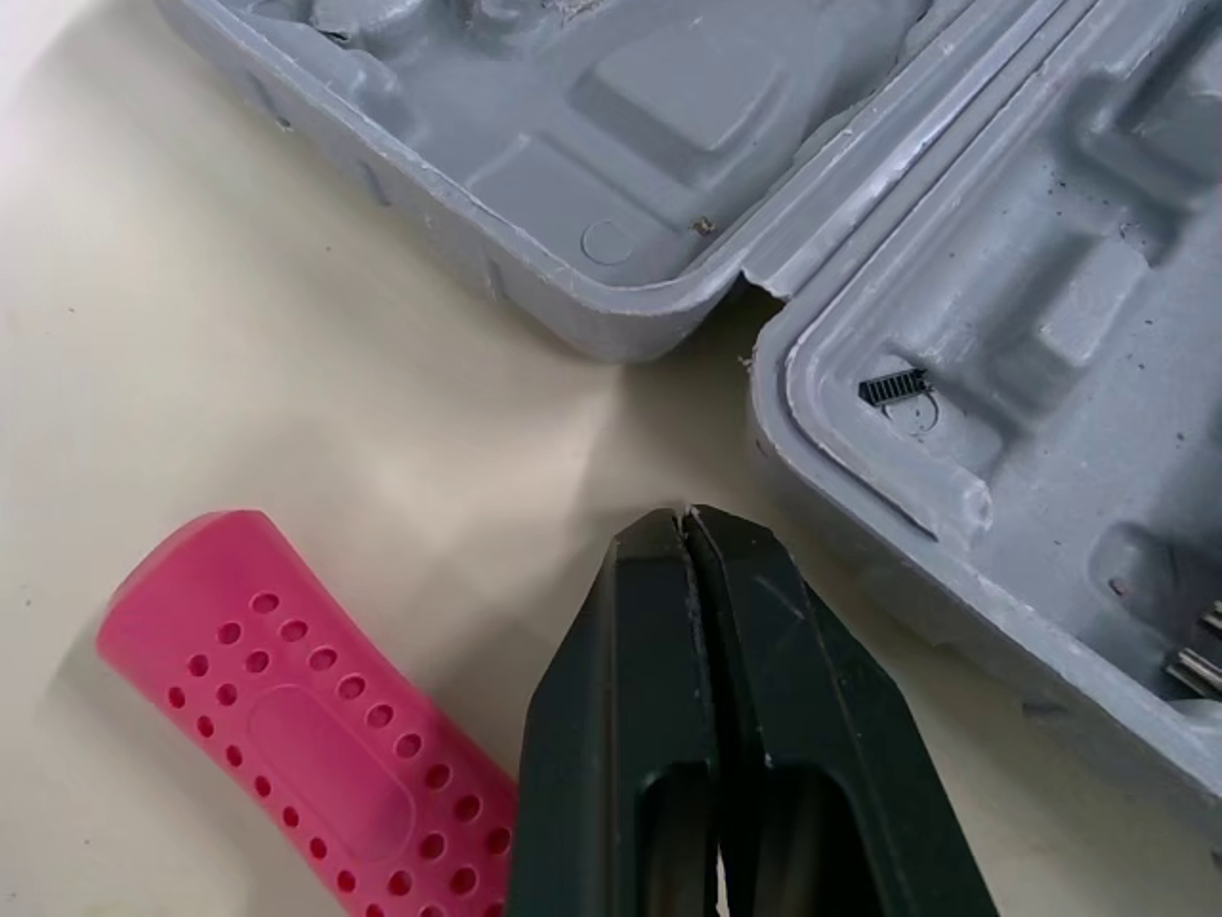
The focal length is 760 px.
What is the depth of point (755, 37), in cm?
13.2
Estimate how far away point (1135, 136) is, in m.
0.119
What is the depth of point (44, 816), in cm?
8.9
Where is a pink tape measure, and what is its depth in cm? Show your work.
Position in the image: (222, 625)
Edges: (255, 802), (393, 669)
Span in the image = √((393 − 255)² + (802 − 669)²) = 192 px
True span ≈ 2.1 cm
Distance = focal length × true span / span in the image = 760 × 2.1 / 192 = 8.3 cm
